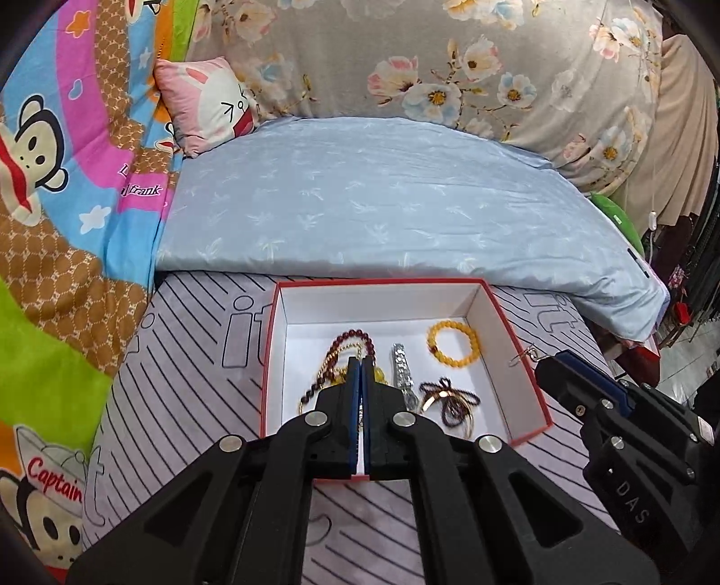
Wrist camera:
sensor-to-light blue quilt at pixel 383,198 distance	47.2 centimetres
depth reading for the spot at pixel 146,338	26.7 centimetres
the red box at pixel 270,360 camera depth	21.4 centimetres
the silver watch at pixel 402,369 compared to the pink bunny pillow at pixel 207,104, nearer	The silver watch
